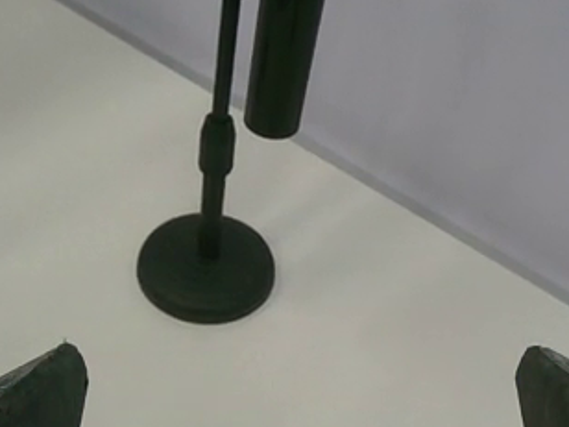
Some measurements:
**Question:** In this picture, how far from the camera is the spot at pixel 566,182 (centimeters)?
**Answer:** Looks like 60.9 centimeters.

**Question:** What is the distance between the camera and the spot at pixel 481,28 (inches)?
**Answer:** Somewhere near 23.4 inches.

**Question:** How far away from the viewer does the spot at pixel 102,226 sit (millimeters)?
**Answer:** 610 millimeters from the camera.

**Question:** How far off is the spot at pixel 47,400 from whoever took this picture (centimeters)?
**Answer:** It's roughly 12.8 centimeters from the lens.

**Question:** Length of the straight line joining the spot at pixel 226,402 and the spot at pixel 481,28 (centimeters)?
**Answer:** My estimate is 35.9 centimeters.

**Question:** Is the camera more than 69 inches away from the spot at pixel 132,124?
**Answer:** no

